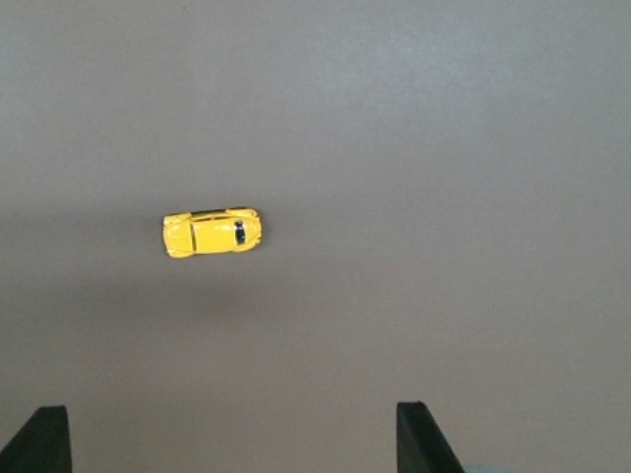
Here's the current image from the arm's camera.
In this image, is the car @ (231, 230) narrower than 0.096 m? -> yes
Before I go further, how long is the car @ (231, 230)? -> Around 0.103 m, longest side.
Camera-to-car @ (231, 230) range? -> About 0.573 m.
